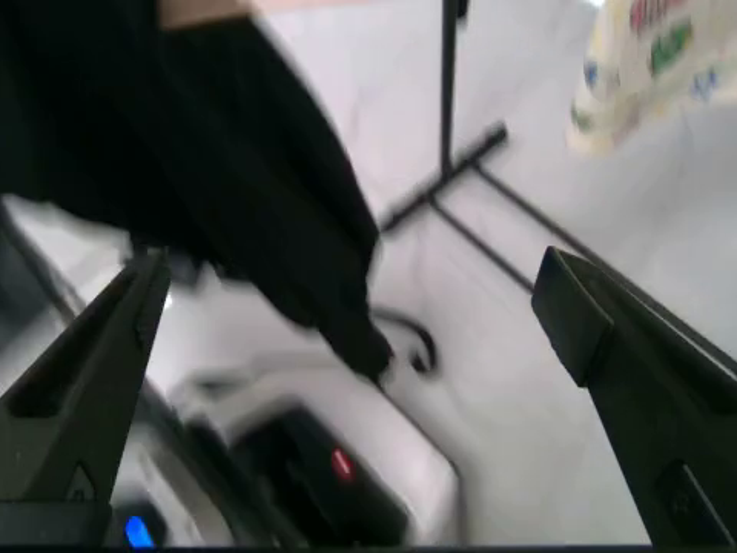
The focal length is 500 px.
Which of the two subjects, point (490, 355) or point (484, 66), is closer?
point (490, 355)

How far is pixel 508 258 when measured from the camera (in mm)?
1151

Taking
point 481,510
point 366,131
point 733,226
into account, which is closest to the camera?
point 481,510

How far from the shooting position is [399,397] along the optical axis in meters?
1.05

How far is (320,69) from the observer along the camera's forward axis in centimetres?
144.4

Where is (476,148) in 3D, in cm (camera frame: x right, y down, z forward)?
(25.8, -31.3, 124.2)

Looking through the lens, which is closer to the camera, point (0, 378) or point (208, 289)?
point (0, 378)

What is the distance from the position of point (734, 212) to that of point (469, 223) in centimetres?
54.3

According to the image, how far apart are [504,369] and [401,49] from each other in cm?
93.8

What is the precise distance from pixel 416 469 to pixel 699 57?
61.2 centimetres

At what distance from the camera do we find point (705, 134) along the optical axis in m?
1.20

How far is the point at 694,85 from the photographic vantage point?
549 millimetres

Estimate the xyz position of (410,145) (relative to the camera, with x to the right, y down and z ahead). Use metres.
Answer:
(0.103, -0.341, 1.303)

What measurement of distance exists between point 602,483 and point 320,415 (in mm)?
550

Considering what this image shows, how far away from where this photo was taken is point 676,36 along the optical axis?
0.50 meters

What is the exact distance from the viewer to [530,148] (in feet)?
4.13

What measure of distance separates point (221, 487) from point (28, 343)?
0.687 ft

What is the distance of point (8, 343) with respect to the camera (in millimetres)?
402

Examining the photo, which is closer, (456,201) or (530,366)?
(530,366)

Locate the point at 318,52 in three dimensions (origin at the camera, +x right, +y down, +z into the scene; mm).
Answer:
(-153, -669, 1471)

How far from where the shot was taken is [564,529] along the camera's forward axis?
930 millimetres

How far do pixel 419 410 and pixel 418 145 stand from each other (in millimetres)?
669

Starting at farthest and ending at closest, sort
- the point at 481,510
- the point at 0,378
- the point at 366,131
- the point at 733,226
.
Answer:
1. the point at 366,131
2. the point at 733,226
3. the point at 481,510
4. the point at 0,378
